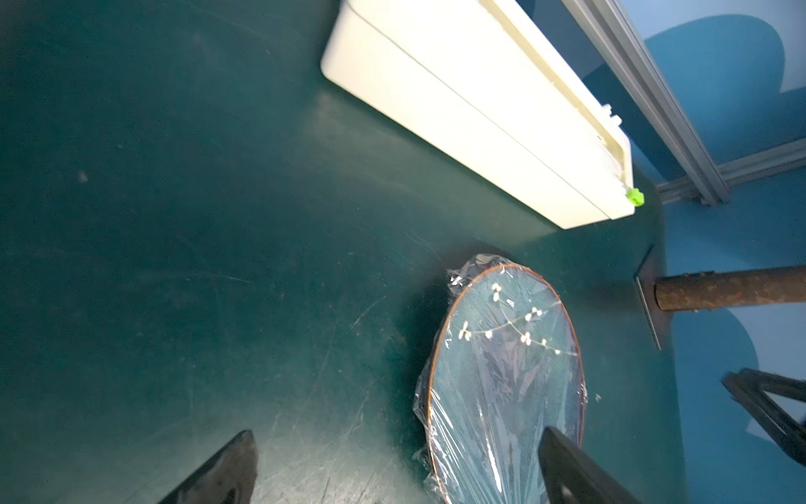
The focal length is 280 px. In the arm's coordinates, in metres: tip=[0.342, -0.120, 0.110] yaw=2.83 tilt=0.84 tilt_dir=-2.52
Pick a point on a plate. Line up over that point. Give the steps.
Plate: at (506, 379)
Going straight down, the gripper lands at: (312, 373)
Gap right in the picture ≈ 0.168 m
Gap up in the picture ≈ -0.018 m
Picture right, in the arm's axes = (cos(yaw), sin(yaw)) = (cos(2.83), sin(2.83)) = (-0.952, 0.307)
Picture up, in the arm's axes = (-sin(yaw), cos(yaw)) = (-0.307, -0.952)
Move = gap right × picture right + gap up × picture up = 0.168 × (-0.952, 0.307) + (-0.018) × (-0.307, -0.952) = (-0.154, 0.069) m
New position = tip + move = (0.342, -0.120) + (-0.154, 0.069) = (0.188, -0.051) m
Length of the move = √((-0.154)² + 0.069²) = 0.169 m
Already lined up (within 0.02 m)? 0.169 ≥ 0.02, so no
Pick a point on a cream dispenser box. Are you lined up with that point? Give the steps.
Cream dispenser box: at (480, 109)
Going straight down, the gripper lands at: (312, 373)
Gap right in the picture ≈ 0.095 m
Gap up in the picture ≈ 0.171 m
Picture right, in the arm's axes = (cos(yaw), sin(yaw)) = (cos(2.83), sin(2.83)) = (-0.952, 0.307)
Picture up, in the arm's axes = (-sin(yaw), cos(yaw)) = (-0.307, -0.952)
Move = gap right × picture right + gap up × picture up = 0.095 × (-0.952, 0.307) + 0.171 × (-0.307, -0.952) = (-0.143, -0.134) m
New position = tip + move = (0.342, -0.120) + (-0.143, -0.134) = (0.199, -0.254) m
Length of the move = √((-0.143)² + (-0.134)²) = 0.196 m
Lined up (within 0.02 m)? 0.196 ≥ 0.02, so no
